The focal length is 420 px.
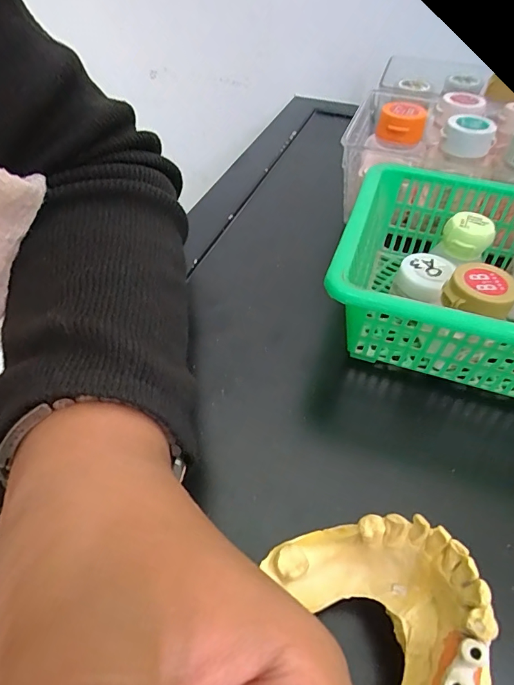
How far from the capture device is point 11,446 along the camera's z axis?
125mm

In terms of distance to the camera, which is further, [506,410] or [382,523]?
[506,410]

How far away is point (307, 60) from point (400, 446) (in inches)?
16.26

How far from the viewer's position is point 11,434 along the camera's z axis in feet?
0.41

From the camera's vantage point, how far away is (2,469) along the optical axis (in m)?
0.13

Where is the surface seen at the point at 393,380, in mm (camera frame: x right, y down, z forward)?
(73, 20, 225)

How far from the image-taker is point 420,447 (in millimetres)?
230

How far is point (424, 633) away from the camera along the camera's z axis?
128 mm

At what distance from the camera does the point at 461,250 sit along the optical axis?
0.757ft

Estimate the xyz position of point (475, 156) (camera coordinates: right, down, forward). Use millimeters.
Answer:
(135, -115, 260)

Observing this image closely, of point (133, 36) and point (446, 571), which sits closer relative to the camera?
point (446, 571)

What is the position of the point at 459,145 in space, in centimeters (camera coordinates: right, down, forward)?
(12.1, -11.8, 25.2)

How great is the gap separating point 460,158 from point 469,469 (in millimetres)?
184

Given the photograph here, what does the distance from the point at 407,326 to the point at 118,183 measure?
146 millimetres

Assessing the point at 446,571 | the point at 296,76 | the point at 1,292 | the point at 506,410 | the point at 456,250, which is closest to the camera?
the point at 446,571

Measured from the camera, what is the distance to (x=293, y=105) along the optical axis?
0.48m

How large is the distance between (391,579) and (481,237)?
176 millimetres

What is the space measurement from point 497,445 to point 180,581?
0.643 feet

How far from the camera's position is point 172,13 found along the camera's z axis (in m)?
0.45

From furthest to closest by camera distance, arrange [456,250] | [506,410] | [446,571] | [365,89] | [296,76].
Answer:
[296,76] → [365,89] → [456,250] → [506,410] → [446,571]

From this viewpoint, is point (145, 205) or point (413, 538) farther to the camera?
point (145, 205)

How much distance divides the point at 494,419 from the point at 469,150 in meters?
0.16

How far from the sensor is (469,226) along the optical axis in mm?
230
